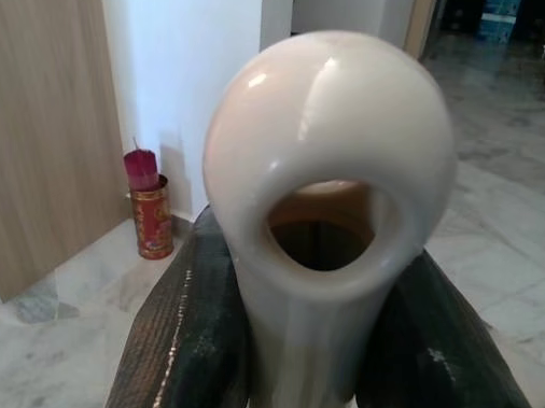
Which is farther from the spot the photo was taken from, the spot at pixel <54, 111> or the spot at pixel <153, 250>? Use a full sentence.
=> In terms of distance to the camera, between the spot at pixel <54, 111> and the spot at pixel <153, 250> the larger belongs to the spot at pixel <153, 250>.
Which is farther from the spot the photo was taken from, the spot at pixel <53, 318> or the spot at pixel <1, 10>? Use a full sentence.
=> In terms of distance to the camera, between the spot at pixel <53, 318> and the spot at pixel <1, 10> the larger belongs to the spot at pixel <53, 318>.
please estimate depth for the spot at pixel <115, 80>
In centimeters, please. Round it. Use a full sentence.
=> The estimated depth of the spot at pixel <115, 80> from the camera is 115 centimetres.
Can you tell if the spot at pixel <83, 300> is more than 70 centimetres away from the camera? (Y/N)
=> Y.
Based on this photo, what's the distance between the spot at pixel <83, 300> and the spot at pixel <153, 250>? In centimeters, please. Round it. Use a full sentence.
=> A string stretched from the spot at pixel <83, 300> to the spot at pixel <153, 250> would measure 22 centimetres.
